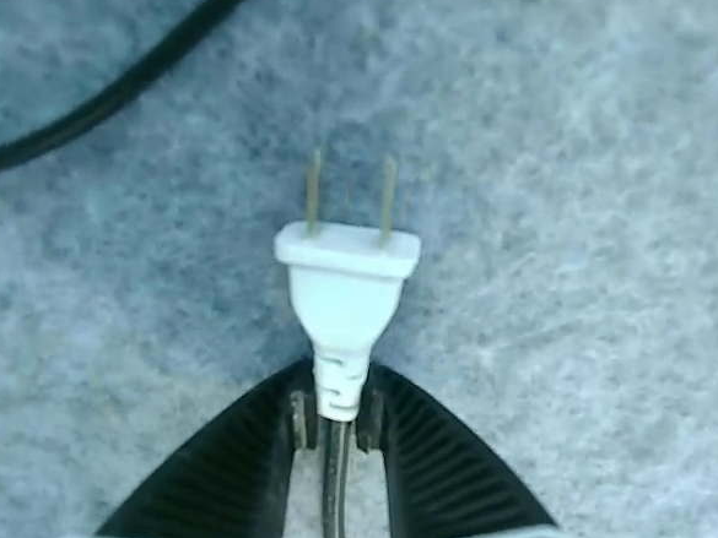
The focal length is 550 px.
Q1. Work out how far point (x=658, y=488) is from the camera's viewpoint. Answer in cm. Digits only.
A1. 12.5

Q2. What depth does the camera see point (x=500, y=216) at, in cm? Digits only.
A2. 9.9

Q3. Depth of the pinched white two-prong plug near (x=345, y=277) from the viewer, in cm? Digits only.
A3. 9.3

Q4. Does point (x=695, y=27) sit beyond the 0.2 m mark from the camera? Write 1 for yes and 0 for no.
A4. 0

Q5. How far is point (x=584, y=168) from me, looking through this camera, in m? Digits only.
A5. 0.095

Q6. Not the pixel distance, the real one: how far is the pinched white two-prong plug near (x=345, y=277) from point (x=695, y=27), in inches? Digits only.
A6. 2.7

